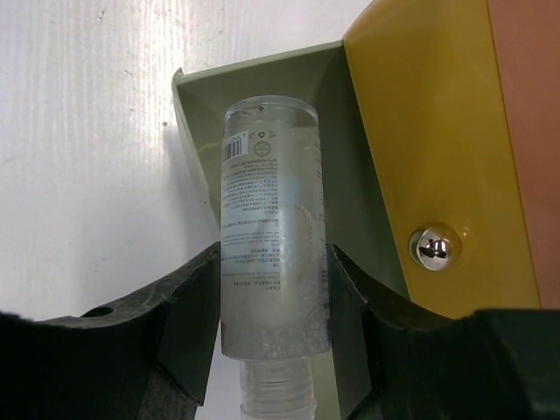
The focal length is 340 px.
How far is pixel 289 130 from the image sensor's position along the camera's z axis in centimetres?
12.3

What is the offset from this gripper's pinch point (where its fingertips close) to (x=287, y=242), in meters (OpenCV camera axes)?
(0.006, -0.007, -0.033)

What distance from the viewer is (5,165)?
0.206 metres

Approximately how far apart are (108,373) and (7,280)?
0.212 m

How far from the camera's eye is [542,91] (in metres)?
0.101

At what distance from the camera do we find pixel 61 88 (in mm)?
213

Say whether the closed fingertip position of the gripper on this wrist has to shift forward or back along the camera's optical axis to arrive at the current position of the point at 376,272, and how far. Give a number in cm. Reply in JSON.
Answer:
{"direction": "forward", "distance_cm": 5.1}

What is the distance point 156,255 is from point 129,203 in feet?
0.134

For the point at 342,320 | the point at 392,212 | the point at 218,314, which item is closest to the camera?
the point at 342,320

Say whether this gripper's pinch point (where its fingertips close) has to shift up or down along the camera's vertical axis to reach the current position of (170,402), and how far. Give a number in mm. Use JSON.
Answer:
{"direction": "down", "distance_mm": 27}

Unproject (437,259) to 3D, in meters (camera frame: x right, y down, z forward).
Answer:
(0.067, 0.023, 0.152)

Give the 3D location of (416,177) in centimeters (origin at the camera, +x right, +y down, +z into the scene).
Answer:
(5.9, -1.4, 15.9)

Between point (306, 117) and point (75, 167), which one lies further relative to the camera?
point (75, 167)

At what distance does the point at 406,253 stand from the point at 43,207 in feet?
0.727

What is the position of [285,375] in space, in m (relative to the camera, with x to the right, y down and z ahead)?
(-0.001, 0.055, 0.112)

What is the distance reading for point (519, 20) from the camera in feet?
0.329

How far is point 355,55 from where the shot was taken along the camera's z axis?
0.170 m

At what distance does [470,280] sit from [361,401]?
0.325ft

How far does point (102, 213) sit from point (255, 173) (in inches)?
6.14

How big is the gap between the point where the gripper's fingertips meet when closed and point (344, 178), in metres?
0.065

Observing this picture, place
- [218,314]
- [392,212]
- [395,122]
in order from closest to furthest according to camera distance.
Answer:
[218,314] < [395,122] < [392,212]

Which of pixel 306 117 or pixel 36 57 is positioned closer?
pixel 306 117

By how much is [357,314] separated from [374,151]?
11.8 cm

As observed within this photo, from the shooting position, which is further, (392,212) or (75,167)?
(75,167)

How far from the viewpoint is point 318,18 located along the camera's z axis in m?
0.271

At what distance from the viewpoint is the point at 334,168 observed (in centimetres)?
18.8

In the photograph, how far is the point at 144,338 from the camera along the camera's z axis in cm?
6.6
